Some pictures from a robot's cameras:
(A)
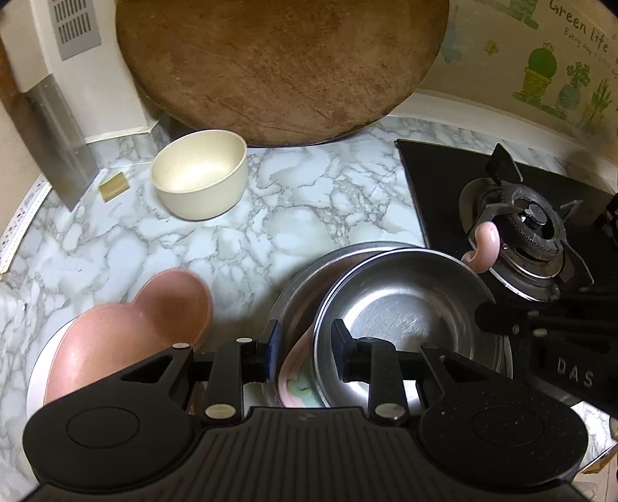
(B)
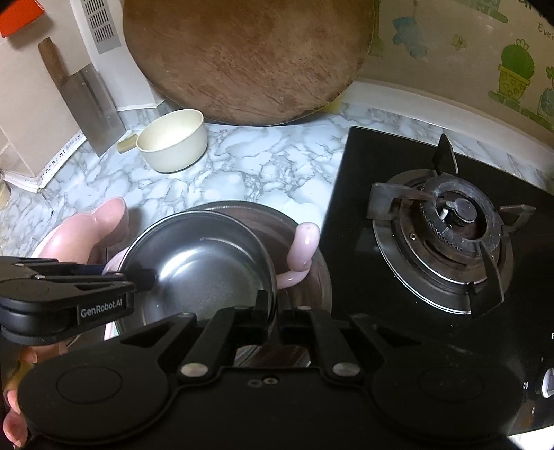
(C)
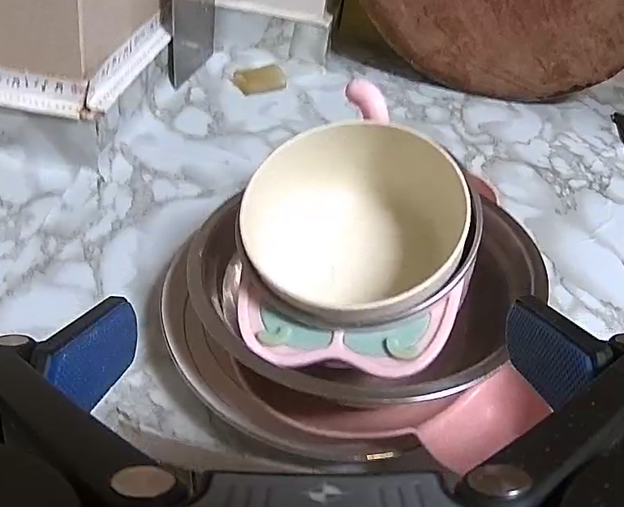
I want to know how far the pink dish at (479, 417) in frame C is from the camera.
approximately 0.297 metres
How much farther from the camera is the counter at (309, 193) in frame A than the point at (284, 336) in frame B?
0.239 metres
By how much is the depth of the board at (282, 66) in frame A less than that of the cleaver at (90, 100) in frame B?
0.095 metres
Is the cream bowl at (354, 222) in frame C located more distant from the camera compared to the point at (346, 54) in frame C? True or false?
false
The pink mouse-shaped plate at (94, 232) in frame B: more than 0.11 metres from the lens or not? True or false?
true
